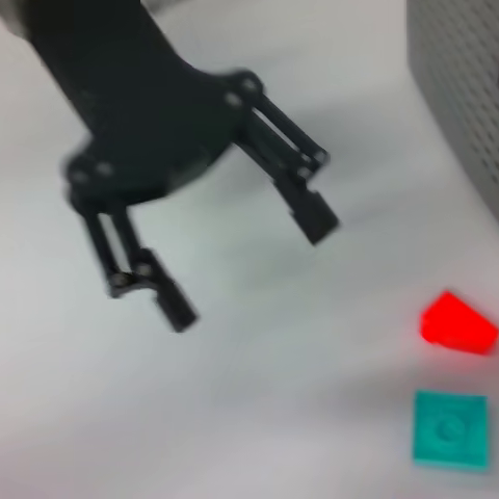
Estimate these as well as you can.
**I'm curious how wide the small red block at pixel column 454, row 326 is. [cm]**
About 2.1 centimeters across.

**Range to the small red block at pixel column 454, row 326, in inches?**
Its depth is about 11.7 inches.

